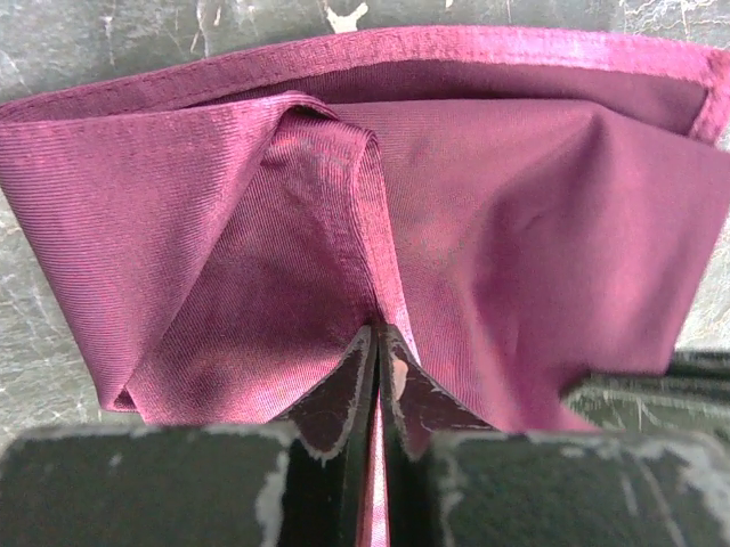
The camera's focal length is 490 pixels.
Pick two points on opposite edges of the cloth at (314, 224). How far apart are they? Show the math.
Actual span ≈ 16.0 cm
Edge pixels: (18, 220), (718, 231)
Span in pixels = √((718 - 18)² + (231 - 220)²) = 700 px
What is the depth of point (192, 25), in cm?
10.2
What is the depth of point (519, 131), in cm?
13.1
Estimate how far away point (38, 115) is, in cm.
9.1
